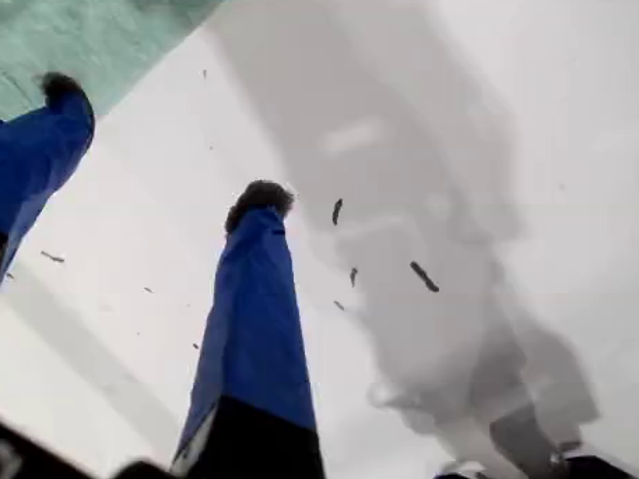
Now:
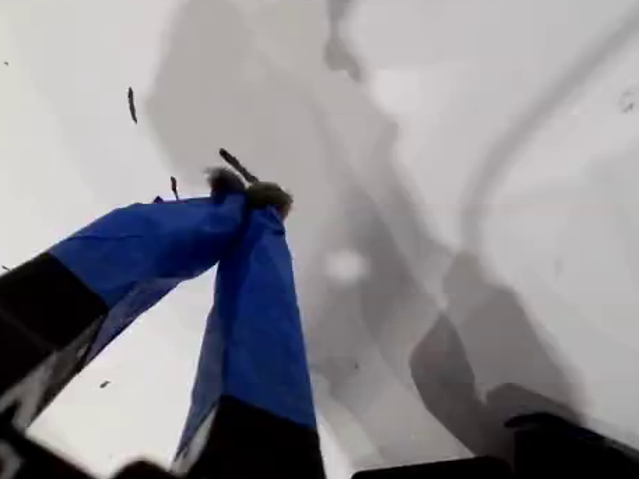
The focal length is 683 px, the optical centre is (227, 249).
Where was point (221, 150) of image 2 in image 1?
[412, 262]
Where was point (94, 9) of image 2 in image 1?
[321, 128]
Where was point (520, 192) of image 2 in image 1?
out of view
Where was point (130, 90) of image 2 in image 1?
[340, 201]
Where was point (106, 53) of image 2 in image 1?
[321, 165]
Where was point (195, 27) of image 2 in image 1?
[426, 170]
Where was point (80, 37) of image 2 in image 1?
[296, 145]
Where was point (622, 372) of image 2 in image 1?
out of view
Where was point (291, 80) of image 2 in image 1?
[507, 230]
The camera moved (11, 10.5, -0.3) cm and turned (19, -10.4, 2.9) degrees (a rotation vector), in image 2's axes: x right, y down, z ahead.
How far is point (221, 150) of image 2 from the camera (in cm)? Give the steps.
Match in image 1: (412, 262)
Lens distortion: small
Without the rotation = (412, 262) rotated by (-19, 10.4, -2.9) degrees = (579, 495)
Parallax in x = 579 − 221 = 358 px
Pixels from centre = 579 − 227 = 352 px
Depth = (focal length × move right − pixels from centre × move ahead) / parallax = (683 × 11 − 352 × (-0.3)) / 358 = (7513 − (-105.6)) / 358 = 7618.6 / 358 = 21.3 cm
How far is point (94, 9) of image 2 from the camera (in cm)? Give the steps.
Match in image 1: (321, 128)
Lens distortion: small
Without the rotation = (321, 128) rotated by (-19, 10.4, -2.9) degrees = (452, 349)
Parallax in x = 452 − 94 = 358 px
Pixels from centre = 452 − 227 = 225 px
Depth = (focal length × move right − pixels from centre × move ahead) / parallax = (683 × 11 − 225 × (-0.3)) / 358 = (7513 − (-67.5)) / 358 = 7580.5 / 358 = 21.2 cm
